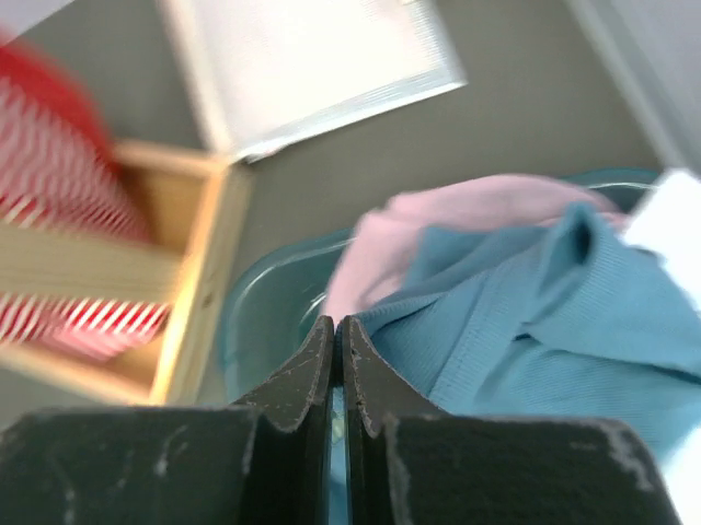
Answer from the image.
Depth check: is the surface at <7, 154> in front of the surface at <504, 313> from the camera's point of view? Return a boolean.

false

Locate any basket with one point.

<254, 312>

Which has the larger depth value, the surface at <505, 324> or the surface at <622, 81>? Reply in plain English.

I'd go with the surface at <622, 81>.

